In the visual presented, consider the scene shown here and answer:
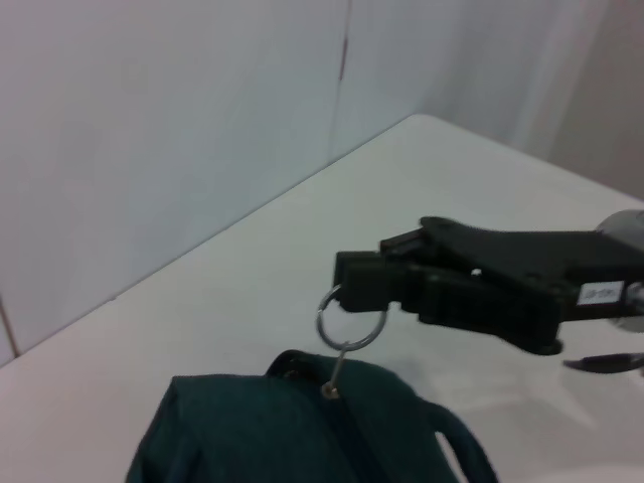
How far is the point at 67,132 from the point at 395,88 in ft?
1.489

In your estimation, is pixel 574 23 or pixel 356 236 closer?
pixel 356 236

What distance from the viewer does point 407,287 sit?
12.08 inches

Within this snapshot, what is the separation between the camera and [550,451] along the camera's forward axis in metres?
0.448

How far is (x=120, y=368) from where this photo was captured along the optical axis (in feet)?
1.512

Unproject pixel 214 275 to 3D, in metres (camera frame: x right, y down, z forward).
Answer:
(-0.090, 0.028, 0.549)

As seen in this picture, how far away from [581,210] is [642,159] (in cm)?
98.3

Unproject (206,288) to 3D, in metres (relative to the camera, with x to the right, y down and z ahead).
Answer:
(-0.095, 0.038, 0.536)

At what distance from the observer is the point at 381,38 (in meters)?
0.662

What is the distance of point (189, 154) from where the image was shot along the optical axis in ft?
1.643

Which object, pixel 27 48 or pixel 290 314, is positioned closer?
pixel 27 48

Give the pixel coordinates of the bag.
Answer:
(261, 427)

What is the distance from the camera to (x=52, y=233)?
16.82 inches

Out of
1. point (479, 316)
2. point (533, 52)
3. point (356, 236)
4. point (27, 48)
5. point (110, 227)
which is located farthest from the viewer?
point (533, 52)

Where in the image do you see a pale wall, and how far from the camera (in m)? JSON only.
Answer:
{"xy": [152, 121], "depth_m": 0.450}

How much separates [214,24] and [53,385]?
0.286 meters

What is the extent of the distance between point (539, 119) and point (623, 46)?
273 mm

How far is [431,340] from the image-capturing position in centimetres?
51.9

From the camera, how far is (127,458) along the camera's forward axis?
0.406 m
